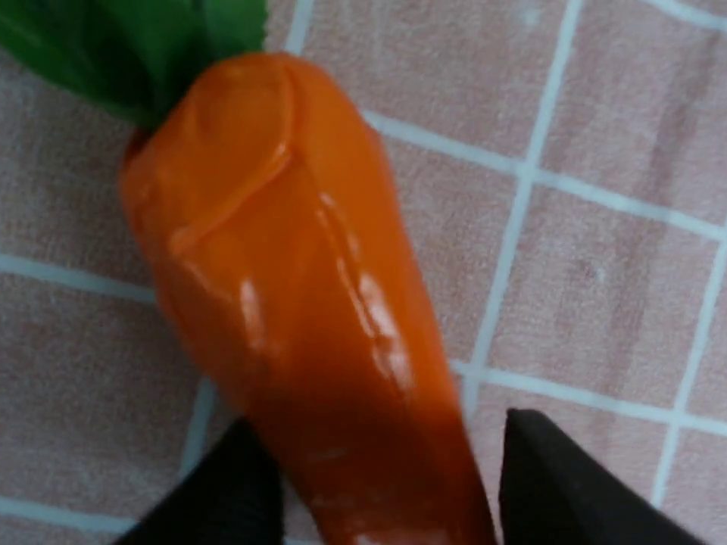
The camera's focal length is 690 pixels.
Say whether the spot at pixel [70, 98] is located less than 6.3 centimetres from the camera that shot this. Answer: no
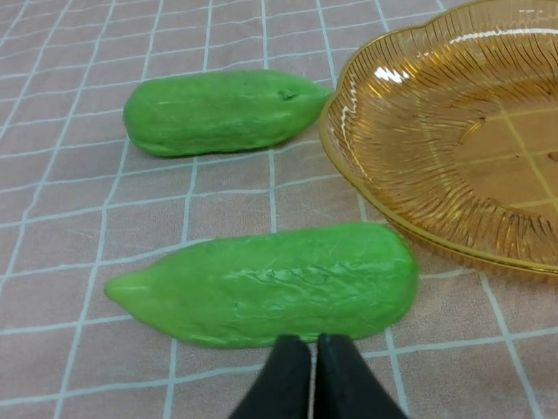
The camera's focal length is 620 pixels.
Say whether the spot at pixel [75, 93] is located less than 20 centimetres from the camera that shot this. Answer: no
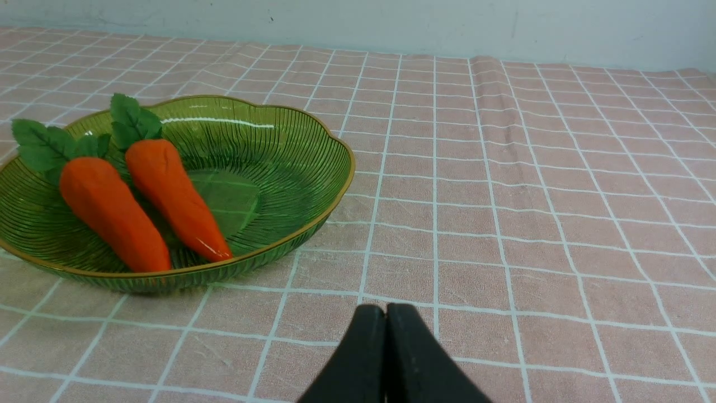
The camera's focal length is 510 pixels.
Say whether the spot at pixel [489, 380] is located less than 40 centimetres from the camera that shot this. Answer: yes
